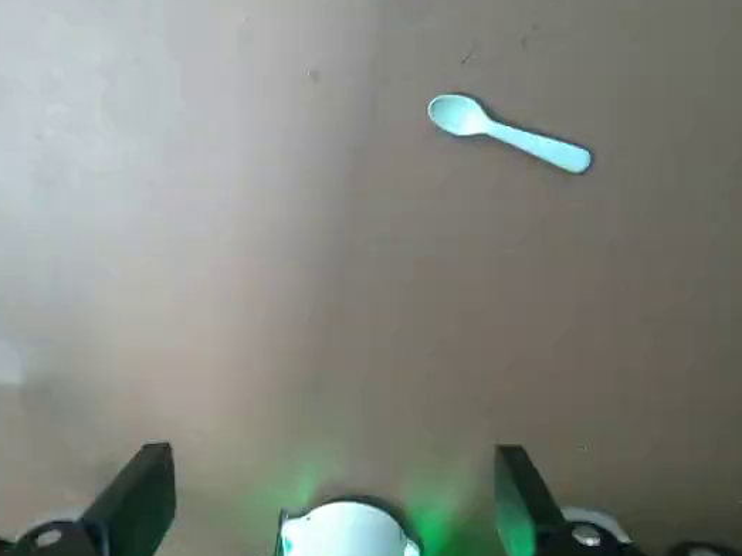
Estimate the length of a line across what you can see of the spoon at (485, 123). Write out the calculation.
True span ≈ 16.0 cm
Edges: (428, 104), (592, 159)
Span in pixels = √((592 - 428)² + (159 - 104)²) = 173 px
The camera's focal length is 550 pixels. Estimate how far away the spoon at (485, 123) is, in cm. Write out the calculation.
Distance = focal length · true span / span in pixels = 550 · 16.0 / 173 = 50.9 cm
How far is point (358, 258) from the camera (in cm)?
56.5
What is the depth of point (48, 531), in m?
0.096
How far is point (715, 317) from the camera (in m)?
0.565
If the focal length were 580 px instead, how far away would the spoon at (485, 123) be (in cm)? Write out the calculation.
Distance = focal length · true span / span in pixels = 580 · 16.0 / 173 = 53.6 cm
